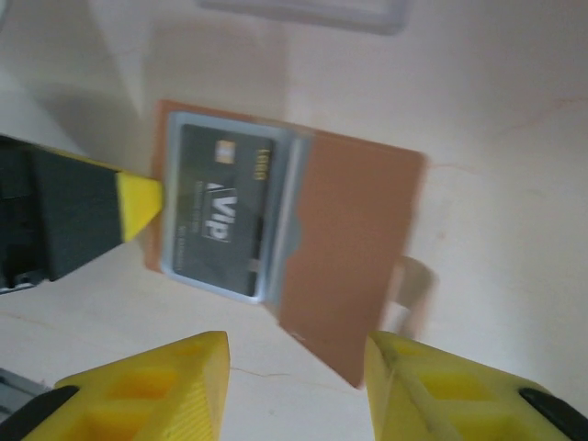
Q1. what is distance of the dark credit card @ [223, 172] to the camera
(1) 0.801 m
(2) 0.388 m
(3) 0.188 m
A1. (3) 0.188 m

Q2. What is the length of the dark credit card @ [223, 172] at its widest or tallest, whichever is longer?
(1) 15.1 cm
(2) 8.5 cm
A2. (2) 8.5 cm

